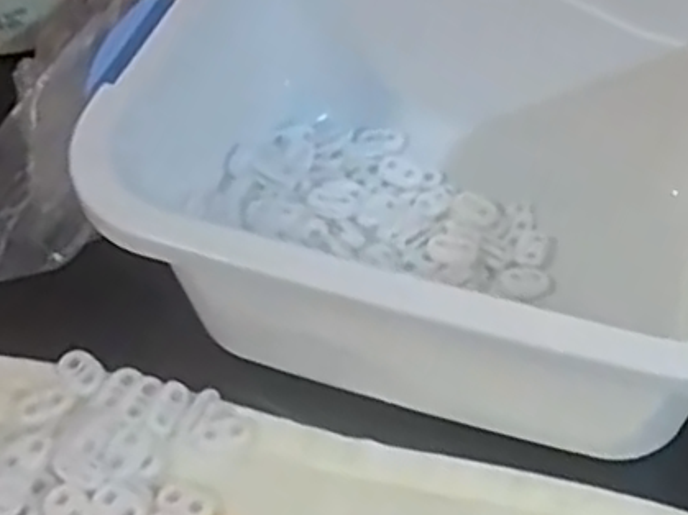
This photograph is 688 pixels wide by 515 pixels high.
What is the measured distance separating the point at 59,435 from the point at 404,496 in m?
0.136

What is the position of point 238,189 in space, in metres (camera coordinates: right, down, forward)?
(-0.044, -0.030, 0.435)

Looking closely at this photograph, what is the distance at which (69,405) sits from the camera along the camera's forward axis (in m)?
0.424

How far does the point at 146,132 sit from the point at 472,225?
0.490 feet

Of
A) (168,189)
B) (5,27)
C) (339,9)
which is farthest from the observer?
(5,27)

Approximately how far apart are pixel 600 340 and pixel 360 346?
0.145 m

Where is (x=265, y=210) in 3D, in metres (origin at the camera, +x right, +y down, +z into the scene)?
(-0.032, -0.020, 0.421)

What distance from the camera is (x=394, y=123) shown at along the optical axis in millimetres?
500

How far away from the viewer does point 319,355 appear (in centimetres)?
42.1

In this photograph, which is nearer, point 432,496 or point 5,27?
point 432,496

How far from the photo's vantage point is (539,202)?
465 millimetres

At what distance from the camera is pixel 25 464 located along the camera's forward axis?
40.1cm

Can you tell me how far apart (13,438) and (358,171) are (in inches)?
7.36

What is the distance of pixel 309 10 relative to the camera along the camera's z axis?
444mm

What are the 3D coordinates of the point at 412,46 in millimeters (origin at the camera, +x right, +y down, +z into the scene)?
(34, -102, 469)

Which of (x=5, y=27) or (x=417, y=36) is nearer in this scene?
(x=417, y=36)

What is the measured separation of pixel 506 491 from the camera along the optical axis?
389 millimetres

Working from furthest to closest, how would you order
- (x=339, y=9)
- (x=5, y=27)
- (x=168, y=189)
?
(x=5, y=27)
(x=339, y=9)
(x=168, y=189)

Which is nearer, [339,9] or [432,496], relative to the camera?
[432,496]

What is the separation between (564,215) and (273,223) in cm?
14.1

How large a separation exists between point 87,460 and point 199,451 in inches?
1.61

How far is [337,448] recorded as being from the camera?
1.328 feet

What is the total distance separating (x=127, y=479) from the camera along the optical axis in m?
0.398
